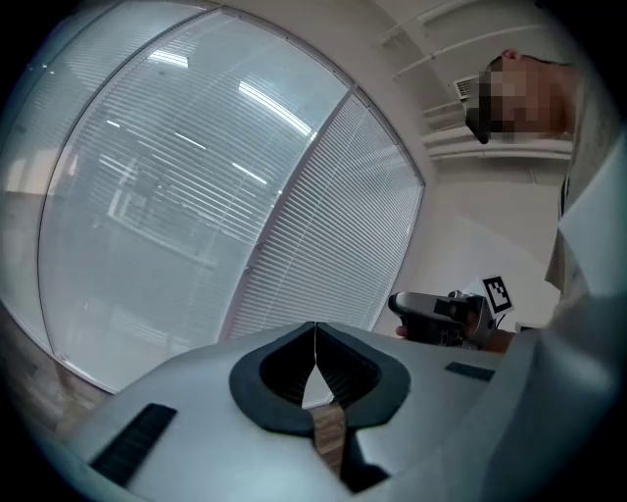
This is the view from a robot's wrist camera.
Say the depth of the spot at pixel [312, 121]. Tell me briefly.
The spot at pixel [312, 121] sits about 22.5 inches away.
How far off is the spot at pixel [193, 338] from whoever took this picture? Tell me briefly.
About 18.3 inches.
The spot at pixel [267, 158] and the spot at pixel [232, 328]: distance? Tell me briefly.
I'd say 28.8 inches.
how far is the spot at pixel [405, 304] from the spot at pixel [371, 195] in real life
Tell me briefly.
Estimated: 32.2 inches.
